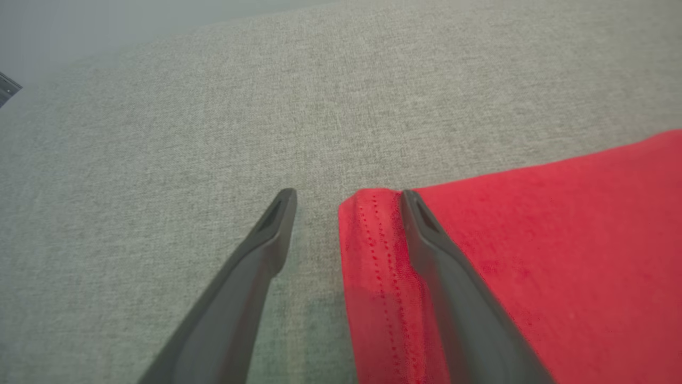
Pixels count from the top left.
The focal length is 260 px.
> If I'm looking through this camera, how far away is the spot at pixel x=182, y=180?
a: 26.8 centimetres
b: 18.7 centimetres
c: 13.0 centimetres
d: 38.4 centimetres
c
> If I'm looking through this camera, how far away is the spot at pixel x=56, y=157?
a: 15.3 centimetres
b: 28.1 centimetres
a
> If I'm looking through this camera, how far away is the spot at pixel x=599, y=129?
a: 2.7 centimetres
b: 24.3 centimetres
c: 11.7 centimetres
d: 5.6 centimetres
c
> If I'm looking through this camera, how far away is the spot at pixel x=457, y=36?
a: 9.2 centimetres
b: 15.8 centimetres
b
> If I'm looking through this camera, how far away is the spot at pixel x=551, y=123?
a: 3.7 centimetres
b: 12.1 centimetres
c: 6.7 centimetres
b
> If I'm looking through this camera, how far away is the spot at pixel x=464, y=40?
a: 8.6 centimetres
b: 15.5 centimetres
b
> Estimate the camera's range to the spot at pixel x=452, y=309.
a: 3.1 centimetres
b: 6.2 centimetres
b
